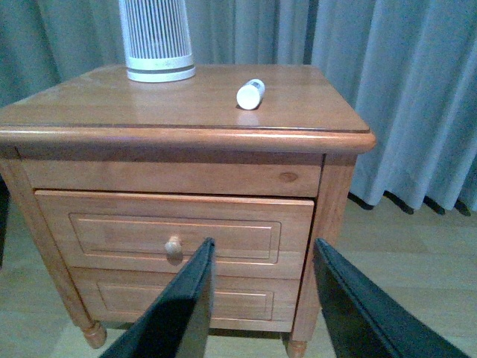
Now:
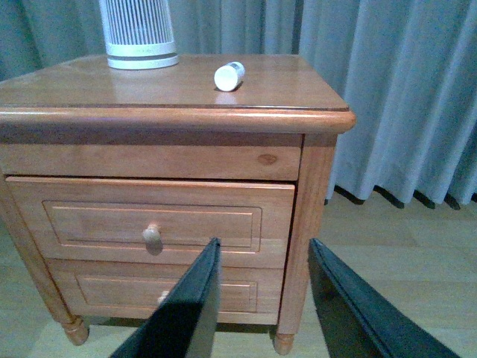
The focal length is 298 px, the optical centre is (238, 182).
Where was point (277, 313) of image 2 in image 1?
[292, 321]
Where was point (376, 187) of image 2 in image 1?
[385, 193]
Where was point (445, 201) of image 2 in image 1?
[455, 207]
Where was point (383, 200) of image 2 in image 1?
[393, 205]
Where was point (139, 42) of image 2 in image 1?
[159, 56]
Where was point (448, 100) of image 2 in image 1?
[460, 108]
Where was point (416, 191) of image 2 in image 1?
[426, 197]
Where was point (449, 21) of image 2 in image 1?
[463, 30]
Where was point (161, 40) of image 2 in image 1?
[180, 54]
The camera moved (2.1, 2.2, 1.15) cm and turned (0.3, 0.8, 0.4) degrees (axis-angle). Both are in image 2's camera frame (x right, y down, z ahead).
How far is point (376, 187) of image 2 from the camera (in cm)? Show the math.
In image 1: (385, 193)
Lens distortion: small
With the camera's turn undone = (385, 193) rotated by (-0.3, -0.8, -0.4) degrees = (380, 193)
Parallax in y = 193 - 187 = 6 px, too small to triangulate
Estimated depth: about 110.8 cm
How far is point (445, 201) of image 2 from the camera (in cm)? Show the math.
In image 1: (455, 207)
Lens distortion: small
With the camera's turn undone = (455, 207) rotated by (-0.3, -0.8, -0.4) degrees = (449, 207)
Parallax in y = 207 - 201 = 6 px, too small to triangulate
Estimated depth: about 103.8 cm
